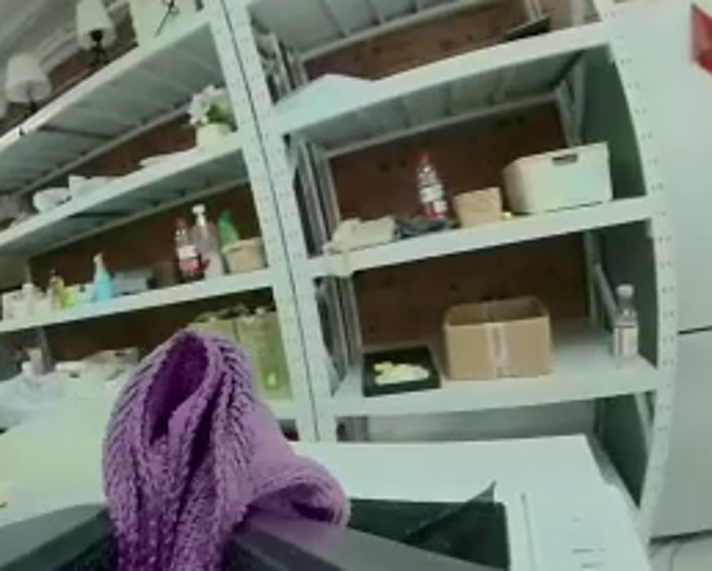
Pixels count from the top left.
Estimate, in the real 3D scene, the distance from the point at [81, 266] to the point at [227, 142].
1.52 m

Estimate, in the real 3D scene, the distance from the point at [252, 337] to the point at [373, 51].
1.27 m

Estimate, in the real 3D scene, the distance from the point at [465, 153] to the point at [332, 384].
1.04 m

